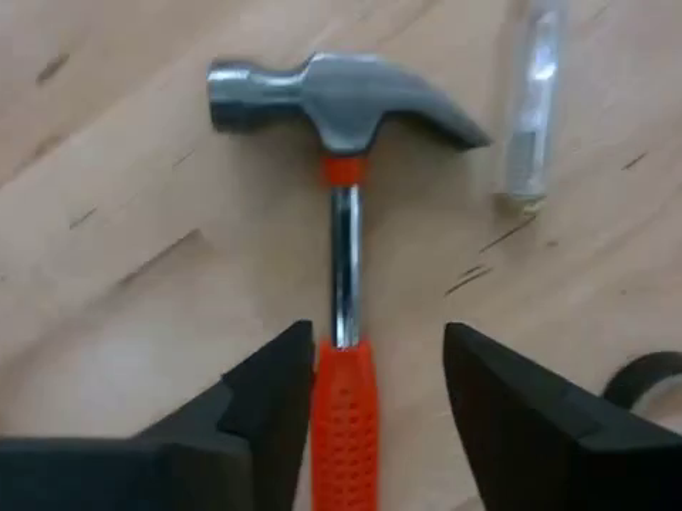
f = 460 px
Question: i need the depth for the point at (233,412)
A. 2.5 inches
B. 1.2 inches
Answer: A

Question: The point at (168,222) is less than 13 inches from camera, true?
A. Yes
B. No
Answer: A

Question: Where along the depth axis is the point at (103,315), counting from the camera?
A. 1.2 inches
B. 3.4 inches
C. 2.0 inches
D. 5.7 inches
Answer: D

